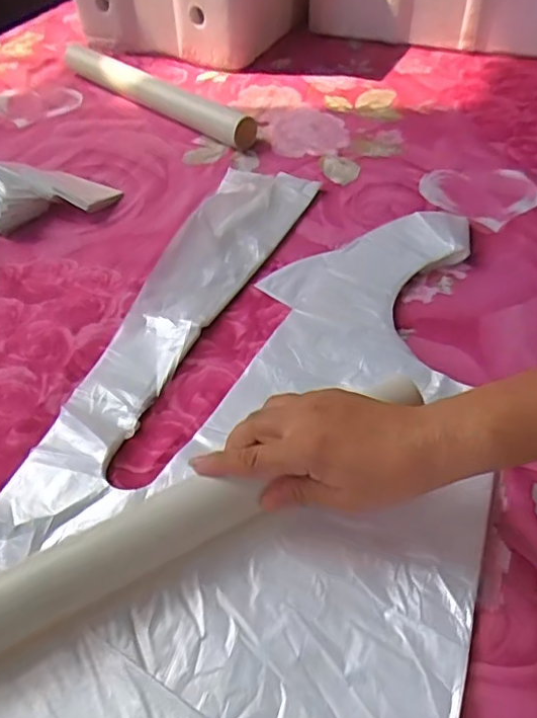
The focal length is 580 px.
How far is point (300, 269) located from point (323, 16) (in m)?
0.62

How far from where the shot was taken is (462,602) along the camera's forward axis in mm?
326

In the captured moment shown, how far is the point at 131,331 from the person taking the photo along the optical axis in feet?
1.59

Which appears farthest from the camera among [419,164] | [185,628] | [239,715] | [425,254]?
[419,164]

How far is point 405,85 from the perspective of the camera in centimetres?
82.2

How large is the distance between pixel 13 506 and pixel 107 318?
0.19 m

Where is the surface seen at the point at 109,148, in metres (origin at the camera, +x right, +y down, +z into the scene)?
(-0.191, -0.252, 0.719)

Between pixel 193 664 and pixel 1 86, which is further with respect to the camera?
pixel 1 86

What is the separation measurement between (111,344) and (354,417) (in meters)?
0.23

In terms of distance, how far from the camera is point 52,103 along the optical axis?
809 millimetres

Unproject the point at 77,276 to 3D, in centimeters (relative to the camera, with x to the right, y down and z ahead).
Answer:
(-17.8, -7.5, 55.2)

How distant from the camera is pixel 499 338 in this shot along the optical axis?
48.5 cm

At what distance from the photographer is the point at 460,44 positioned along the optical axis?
35.33 inches

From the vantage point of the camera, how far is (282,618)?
12.84 inches

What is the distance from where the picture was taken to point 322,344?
473 mm

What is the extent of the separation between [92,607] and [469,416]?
9.27 inches

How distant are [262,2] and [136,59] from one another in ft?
0.74

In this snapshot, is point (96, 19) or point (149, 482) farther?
point (96, 19)

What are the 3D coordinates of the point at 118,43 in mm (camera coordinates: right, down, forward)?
(-226, -476, 911)

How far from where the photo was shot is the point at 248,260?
55.3cm

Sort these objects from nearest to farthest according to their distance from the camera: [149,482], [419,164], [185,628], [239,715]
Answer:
[239,715]
[185,628]
[149,482]
[419,164]

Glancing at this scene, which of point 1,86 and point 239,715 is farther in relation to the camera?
point 1,86

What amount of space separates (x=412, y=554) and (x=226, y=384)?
0.19 m
